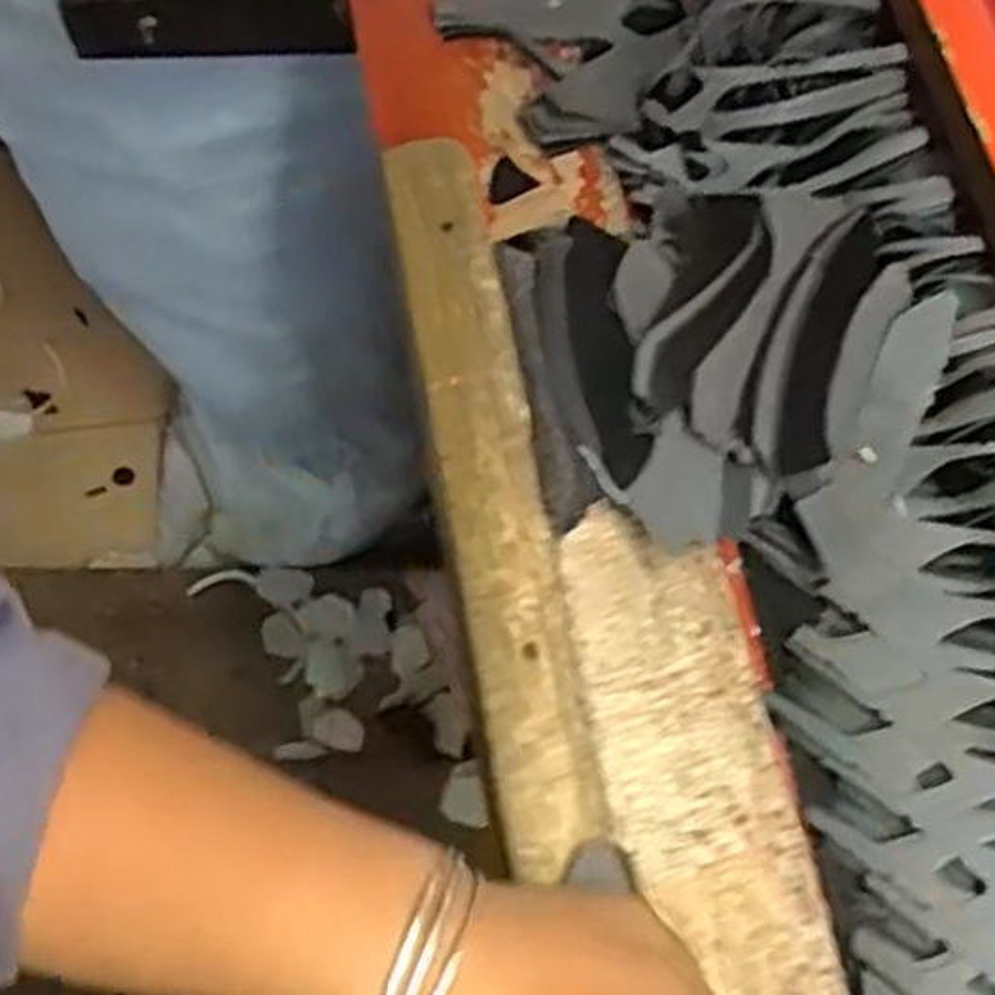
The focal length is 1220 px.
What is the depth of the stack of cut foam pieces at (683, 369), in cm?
51.3
